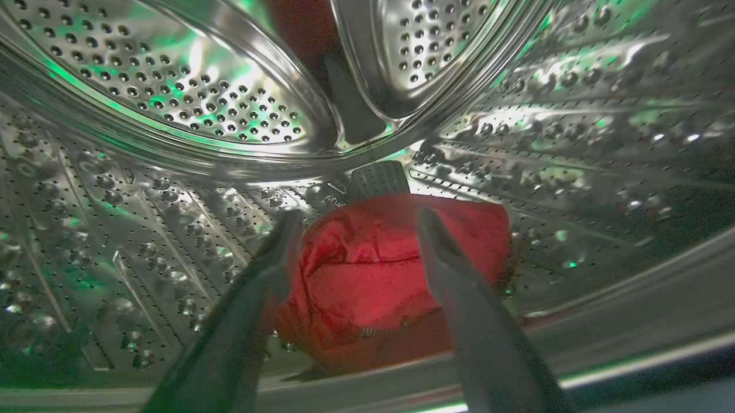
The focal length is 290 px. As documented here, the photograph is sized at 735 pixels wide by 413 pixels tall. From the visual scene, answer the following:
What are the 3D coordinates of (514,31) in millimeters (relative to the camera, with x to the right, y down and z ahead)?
(151, -181, 290)

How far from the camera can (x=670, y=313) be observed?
0.348ft

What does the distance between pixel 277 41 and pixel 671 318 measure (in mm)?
343

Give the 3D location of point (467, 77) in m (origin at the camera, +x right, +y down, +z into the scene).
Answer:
(0.115, -0.149, 0.330)

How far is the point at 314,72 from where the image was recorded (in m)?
0.317

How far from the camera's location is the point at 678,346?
97mm

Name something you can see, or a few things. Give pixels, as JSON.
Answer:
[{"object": "clothes", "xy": [390, 278]}]

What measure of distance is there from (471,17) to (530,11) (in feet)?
0.183

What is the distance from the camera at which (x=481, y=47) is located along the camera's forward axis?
0.310 meters

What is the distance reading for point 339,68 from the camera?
31.6 cm

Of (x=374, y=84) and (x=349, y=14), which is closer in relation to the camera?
(x=349, y=14)

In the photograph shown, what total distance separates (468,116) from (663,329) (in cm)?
27.6

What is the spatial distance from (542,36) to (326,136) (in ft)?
0.845

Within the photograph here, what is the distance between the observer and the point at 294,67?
307 mm

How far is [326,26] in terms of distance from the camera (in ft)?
0.911

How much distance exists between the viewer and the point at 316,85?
328 millimetres
